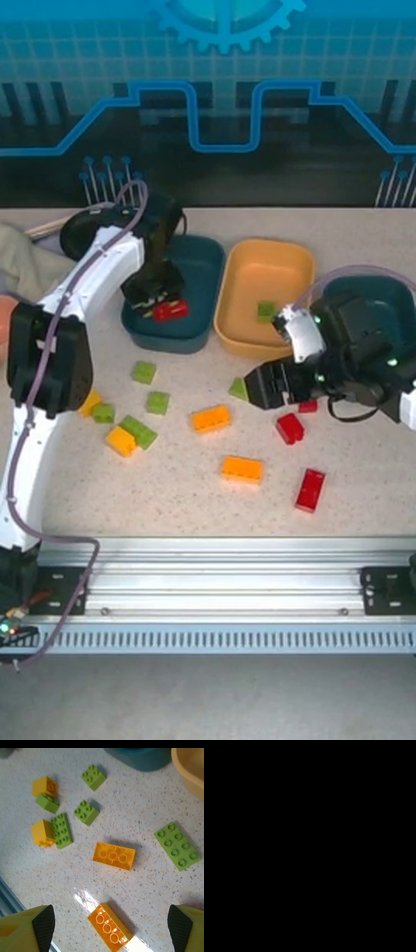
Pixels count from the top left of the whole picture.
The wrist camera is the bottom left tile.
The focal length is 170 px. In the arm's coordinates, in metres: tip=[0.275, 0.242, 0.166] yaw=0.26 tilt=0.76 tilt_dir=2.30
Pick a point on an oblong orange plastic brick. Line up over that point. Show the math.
Oblong orange plastic brick: at (109, 929)
Spot straight below the gripper: (154, 896)
Gap right in the image ≈ -0.063 m
Gap up in the image ≈ -0.044 m
Image right, in the arm's axes = (cos(yaw), sin(yaw)) = (cos(0.26), sin(0.26)) = (0.966, 0.257)
Image up, in the arm's axes = (-sin(yaw), cos(yaw)) = (-0.257, 0.966)
Move = gap right × image right + gap up × image up = -0.063 × (0.966, 0.257) + (-0.044) × (-0.257, 0.966) = (-0.050, -0.059) m
New position = tip + move = (0.275, 0.242) + (-0.050, -0.059) = (0.225, 0.183) m
Length of the move = √((-0.050)² + (-0.059)²) = 0.077 m
Lined up before the move (within 0.02 m)? 0.077 ≥ 0.02, so no
